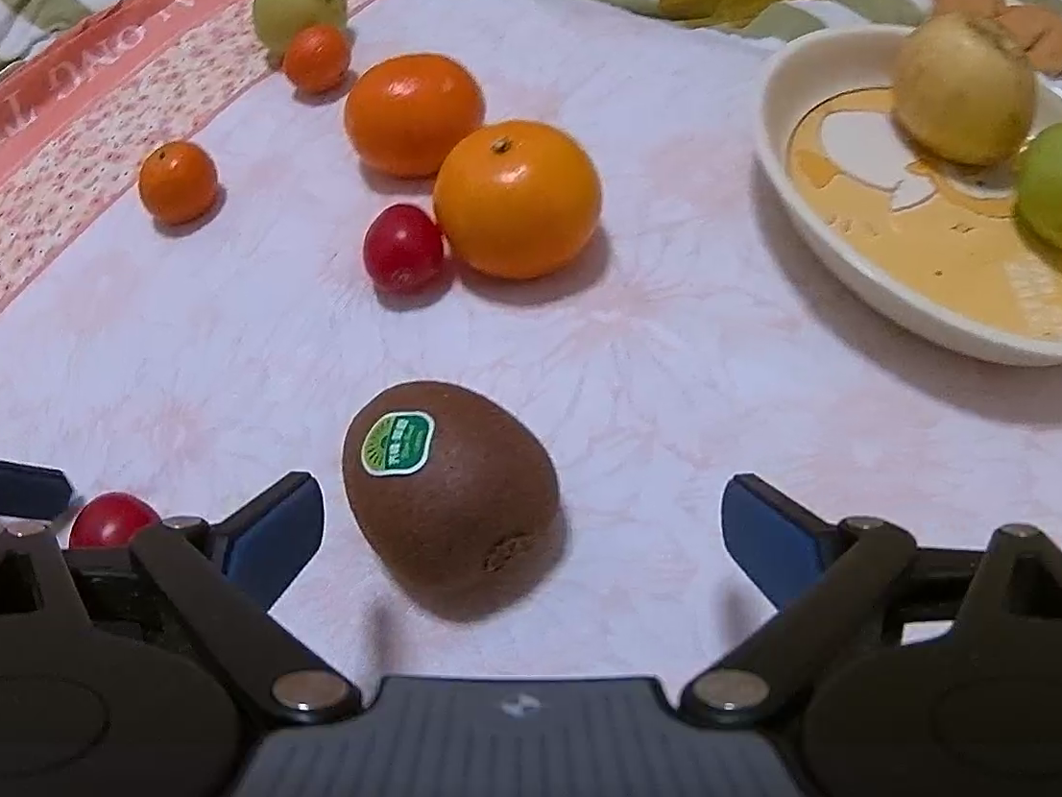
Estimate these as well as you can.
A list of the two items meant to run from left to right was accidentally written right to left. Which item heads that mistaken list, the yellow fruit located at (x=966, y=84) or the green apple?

the yellow fruit

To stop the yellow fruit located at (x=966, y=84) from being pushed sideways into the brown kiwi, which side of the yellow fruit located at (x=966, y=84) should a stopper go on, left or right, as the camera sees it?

left

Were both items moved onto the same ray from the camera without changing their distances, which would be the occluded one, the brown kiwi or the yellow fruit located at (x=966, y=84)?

the yellow fruit

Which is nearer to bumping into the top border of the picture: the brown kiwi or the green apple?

the green apple

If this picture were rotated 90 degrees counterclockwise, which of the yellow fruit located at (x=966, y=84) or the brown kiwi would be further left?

the yellow fruit

